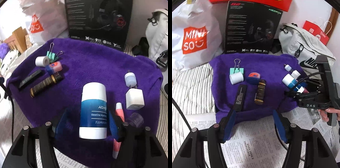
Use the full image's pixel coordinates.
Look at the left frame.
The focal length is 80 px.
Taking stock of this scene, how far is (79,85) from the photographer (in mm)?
151

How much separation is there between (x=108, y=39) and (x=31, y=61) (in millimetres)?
244

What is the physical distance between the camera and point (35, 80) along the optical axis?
0.17 meters

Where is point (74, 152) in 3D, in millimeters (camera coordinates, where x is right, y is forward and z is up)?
(-15, 83, -98)

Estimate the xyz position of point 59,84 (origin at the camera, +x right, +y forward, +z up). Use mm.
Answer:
(-51, 157, -1)

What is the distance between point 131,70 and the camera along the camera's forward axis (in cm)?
15.4

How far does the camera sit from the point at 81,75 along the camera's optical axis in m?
0.17

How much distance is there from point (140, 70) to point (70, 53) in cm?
18.7

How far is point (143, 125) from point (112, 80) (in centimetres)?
10.5

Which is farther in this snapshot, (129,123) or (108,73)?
(108,73)

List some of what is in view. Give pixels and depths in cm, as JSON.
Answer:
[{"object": "blue-and-white plastic bottle", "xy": [93, 111], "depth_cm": 8.9}]

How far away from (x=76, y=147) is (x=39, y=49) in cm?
26.9

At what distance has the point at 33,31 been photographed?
212mm

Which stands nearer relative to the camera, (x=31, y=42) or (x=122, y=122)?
(x=122, y=122)

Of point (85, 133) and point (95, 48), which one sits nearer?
point (85, 133)

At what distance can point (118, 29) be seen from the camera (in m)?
0.17

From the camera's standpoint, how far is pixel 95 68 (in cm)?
17.5

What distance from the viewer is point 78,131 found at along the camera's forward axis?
0.344 feet
